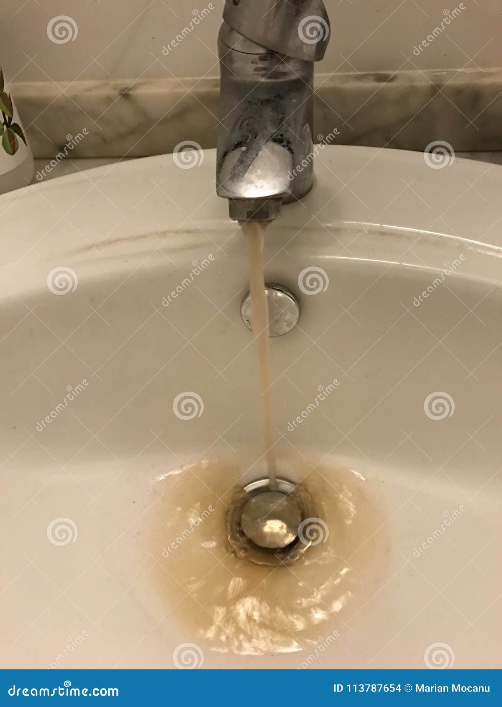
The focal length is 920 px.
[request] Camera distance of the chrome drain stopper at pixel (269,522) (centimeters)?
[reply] 65.0 cm from the camera.
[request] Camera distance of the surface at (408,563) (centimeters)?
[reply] 61.6 cm from the camera.
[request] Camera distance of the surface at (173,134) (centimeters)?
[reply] 68.4 cm from the camera.
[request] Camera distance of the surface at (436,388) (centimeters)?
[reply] 61.1 cm from the camera.
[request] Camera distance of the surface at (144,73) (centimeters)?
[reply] 66.4 cm from the camera.
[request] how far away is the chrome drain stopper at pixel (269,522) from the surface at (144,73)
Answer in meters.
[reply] Estimated: 0.336 m.
